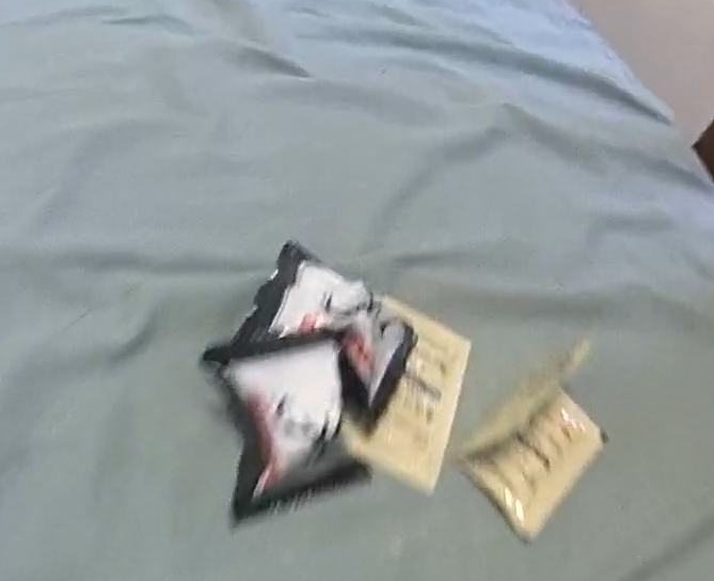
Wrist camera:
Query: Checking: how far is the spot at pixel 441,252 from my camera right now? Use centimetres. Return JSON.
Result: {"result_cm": 32.9}
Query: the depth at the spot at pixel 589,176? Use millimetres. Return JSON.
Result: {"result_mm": 437}
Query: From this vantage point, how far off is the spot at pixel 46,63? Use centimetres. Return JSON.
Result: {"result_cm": 32.7}
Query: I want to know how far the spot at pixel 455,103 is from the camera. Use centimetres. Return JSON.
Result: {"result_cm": 42.4}
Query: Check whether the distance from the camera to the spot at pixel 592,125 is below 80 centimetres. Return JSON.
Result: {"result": true}
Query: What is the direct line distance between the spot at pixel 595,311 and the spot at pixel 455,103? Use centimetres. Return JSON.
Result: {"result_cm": 16.1}
